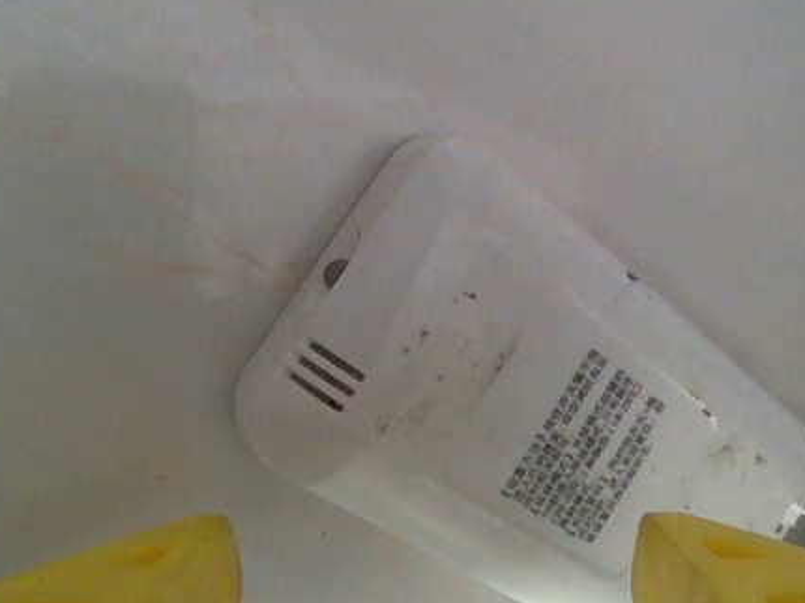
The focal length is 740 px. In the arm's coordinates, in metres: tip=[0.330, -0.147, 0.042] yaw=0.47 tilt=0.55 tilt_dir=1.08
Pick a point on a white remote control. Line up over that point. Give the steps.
White remote control: at (517, 411)
Going straight down, the gripper lands at: (403, 517)
Gap right in the picture: about 0.018 m
Gap up in the picture: about 0.013 m
Picture right, in the arm's axes = (cos(yaw), sin(yaw)) = (cos(0.47), sin(0.47)) = (0.892, 0.453)
Picture up, in the arm's axes = (-sin(yaw), cos(yaw)) = (-0.453, 0.892)
Move = gap right * picture right + gap up * picture up = 0.018 * (0.892, 0.453) + 0.013 * (-0.453, 0.892) = (0.010, 0.020) m
Target = tip + move = (0.330, -0.147) + (0.010, 0.020) = (0.340, -0.127) m
Length of the move = sqrt(0.010^2 + 0.020^2) = 0.022 m
Lined up to begin with (within 0.02 m)? 0.022 >= 0.02, so no
